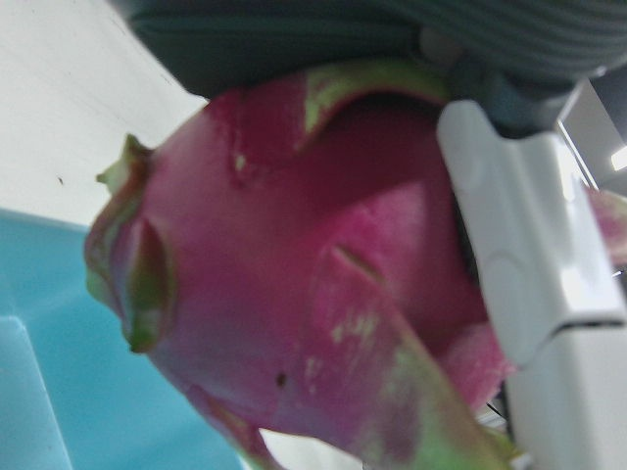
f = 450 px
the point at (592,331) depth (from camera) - 6.4 centimeters
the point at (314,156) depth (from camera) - 8.6 centimeters
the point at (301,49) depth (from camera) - 8.1 centimeters
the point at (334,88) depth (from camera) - 8.2 centimeters
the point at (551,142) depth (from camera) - 7.0 centimeters
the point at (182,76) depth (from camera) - 9.3 centimeters
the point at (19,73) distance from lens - 41.4 centimeters
